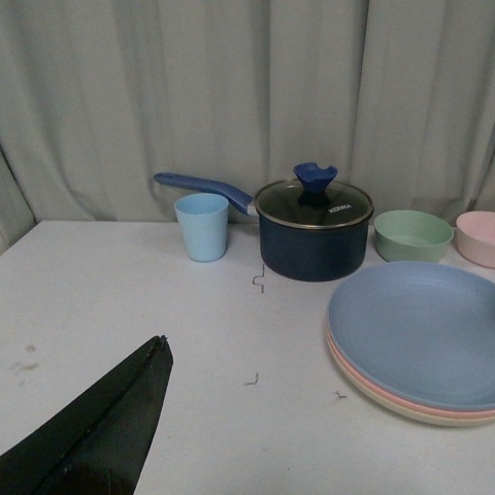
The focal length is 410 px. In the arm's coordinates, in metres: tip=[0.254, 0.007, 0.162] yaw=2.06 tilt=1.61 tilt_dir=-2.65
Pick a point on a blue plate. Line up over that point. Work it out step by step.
Blue plate: pixel (432, 330)
Spot straight below the gripper: below the image
Offset right in the image ≈ 0.162 m
Offset up in the image ≈ 0.299 m
Image right, in the arm's axes = (cos(yaw), sin(yaw)) = (cos(2.06), sin(2.06)) = (-0.470, 0.883)
Image up, in the arm's axes = (-sin(yaw), cos(yaw)) = (-0.883, -0.470)
Move = offset right × image right + offset up × image up = 0.162 × (-0.470, 0.883) + 0.299 × (-0.883, -0.470) = (-0.340, 0.003) m
Target = tip + move = (0.254, 0.007) + (-0.340, 0.003) = (-0.086, 0.010) m
Distance to move = √((-0.340)² + 0.003²) = 0.340 m
Lined up before moving (within 0.02 m)? 0.340 ≥ 0.02, so no
